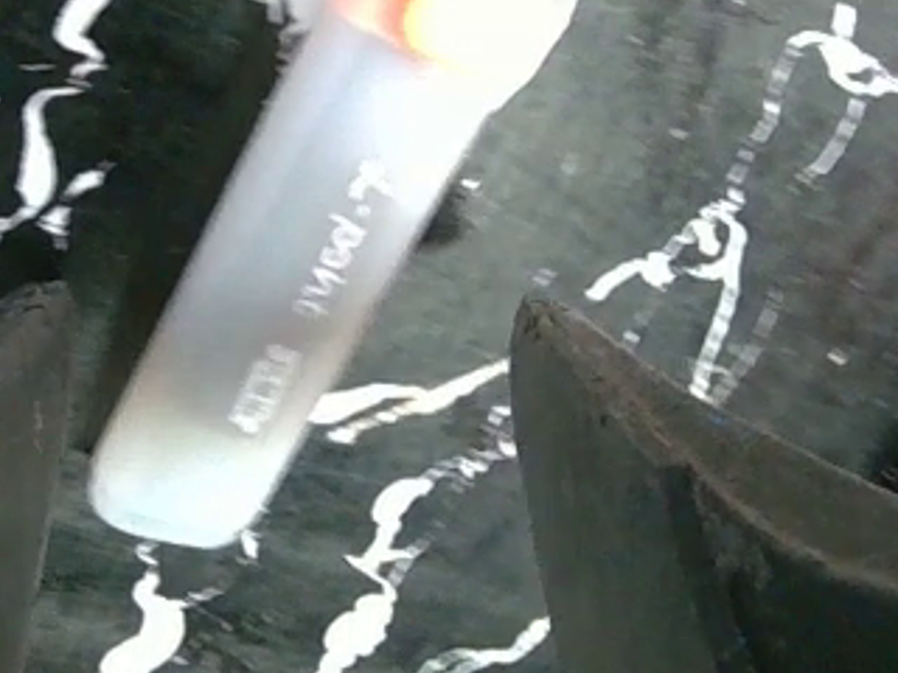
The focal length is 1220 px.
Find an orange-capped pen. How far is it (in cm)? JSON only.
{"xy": [399, 113], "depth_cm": 14.0}
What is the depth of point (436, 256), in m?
0.162
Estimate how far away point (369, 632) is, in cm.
19.3
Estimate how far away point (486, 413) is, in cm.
17.7
